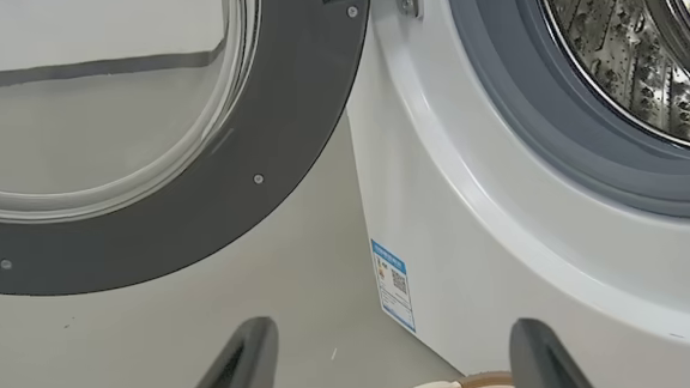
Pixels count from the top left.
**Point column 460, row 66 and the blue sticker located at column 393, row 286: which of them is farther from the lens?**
blue sticker located at column 393, row 286

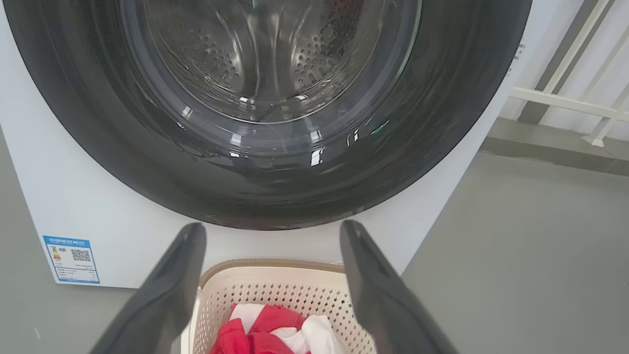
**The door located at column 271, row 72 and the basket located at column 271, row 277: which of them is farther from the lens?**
basket

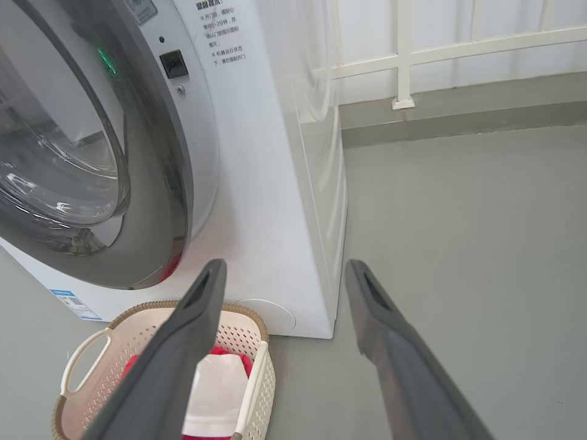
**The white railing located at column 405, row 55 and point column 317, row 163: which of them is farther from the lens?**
white railing located at column 405, row 55

